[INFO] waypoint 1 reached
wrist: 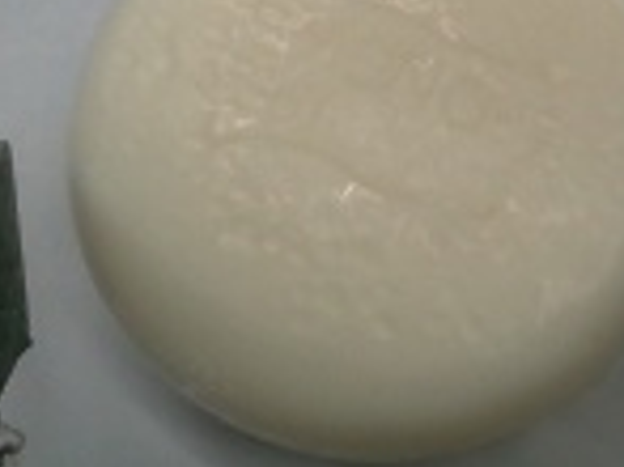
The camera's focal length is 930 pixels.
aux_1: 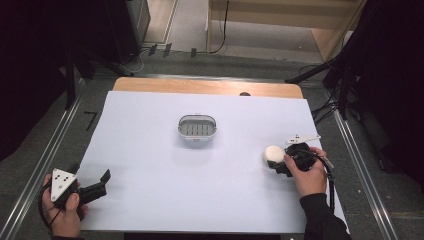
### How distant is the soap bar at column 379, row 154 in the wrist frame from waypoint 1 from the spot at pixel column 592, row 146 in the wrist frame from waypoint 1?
Roughly 2.0 cm in a straight line.

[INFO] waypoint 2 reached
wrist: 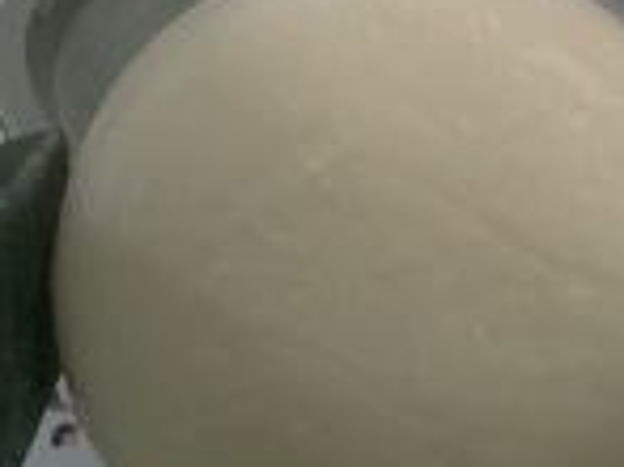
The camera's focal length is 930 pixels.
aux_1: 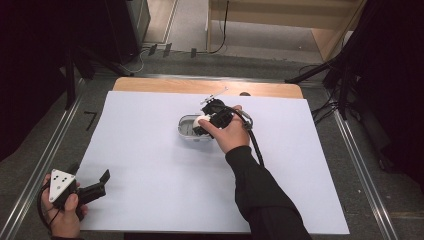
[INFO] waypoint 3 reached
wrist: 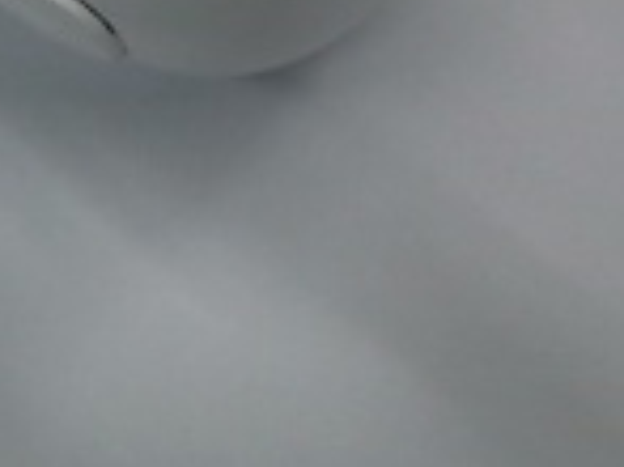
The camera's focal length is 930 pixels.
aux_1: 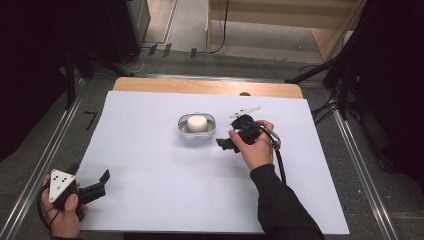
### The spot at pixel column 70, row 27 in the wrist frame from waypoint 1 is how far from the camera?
About 13.4 cm from the camera.

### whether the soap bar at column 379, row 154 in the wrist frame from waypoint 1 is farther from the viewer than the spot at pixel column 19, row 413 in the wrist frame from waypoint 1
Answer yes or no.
no

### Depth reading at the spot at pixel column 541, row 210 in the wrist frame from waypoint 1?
Maybe 8.7 cm.

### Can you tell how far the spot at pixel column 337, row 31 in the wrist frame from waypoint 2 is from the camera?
7.8 cm or so.

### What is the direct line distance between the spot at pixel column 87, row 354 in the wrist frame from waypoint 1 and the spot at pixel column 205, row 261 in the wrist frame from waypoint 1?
The distance is about 4.1 cm.

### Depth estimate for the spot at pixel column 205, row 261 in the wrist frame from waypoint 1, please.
Depth: 8.9 cm.

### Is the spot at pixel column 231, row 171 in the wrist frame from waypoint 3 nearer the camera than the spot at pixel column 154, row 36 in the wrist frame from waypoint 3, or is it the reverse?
The spot at pixel column 154, row 36 in the wrist frame from waypoint 3 is nearer the lens.

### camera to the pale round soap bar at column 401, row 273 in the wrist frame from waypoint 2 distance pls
Its depth is about 7.6 cm.

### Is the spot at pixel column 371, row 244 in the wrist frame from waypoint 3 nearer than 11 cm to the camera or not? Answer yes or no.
no

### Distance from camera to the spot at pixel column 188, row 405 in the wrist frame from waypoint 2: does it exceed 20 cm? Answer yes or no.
no

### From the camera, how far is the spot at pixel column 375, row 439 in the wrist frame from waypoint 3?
Its depth is about 15.4 cm.

